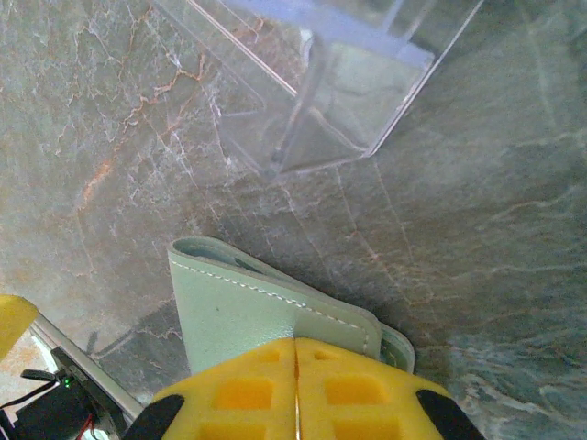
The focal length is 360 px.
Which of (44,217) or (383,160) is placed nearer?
(383,160)

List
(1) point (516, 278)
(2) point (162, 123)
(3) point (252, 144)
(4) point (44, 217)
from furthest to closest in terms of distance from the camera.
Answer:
(4) point (44, 217)
(2) point (162, 123)
(3) point (252, 144)
(1) point (516, 278)

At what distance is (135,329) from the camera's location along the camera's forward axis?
218 mm

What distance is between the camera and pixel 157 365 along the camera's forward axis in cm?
21.6

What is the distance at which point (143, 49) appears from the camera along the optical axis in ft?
0.351

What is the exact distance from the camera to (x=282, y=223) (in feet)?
0.312

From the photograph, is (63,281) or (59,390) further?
(59,390)

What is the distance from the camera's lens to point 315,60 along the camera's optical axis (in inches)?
2.80

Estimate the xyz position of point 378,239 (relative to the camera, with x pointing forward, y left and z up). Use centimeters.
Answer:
(7.7, -1.7, -0.5)

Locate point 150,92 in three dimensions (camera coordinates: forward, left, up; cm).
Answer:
(11.3, 4.6, 4.0)

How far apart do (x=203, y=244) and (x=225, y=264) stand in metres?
0.020

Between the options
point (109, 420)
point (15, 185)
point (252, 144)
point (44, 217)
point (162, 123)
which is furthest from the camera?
point (109, 420)

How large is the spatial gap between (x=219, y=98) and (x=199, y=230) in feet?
0.162

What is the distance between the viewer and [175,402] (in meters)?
0.061

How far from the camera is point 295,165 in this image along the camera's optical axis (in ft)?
0.278

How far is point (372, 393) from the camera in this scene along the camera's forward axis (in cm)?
7.0

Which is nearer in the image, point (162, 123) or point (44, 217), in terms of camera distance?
point (162, 123)

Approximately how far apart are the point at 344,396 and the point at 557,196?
0.172ft

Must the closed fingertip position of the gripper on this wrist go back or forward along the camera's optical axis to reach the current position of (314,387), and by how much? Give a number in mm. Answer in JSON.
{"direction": "back", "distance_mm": 28}

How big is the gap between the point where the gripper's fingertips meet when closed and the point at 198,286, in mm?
36

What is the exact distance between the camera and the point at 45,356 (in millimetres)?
518

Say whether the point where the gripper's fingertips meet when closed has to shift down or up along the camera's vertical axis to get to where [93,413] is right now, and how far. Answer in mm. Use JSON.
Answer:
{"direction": "down", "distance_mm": 179}

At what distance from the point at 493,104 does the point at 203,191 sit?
0.085m

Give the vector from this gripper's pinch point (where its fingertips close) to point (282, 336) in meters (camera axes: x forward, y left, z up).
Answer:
(0.000, 0.004, 0.004)

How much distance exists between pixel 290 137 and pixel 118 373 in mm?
299

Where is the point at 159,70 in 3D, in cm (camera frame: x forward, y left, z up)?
(10.6, 4.1, 4.4)

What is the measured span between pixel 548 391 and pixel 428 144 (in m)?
0.050
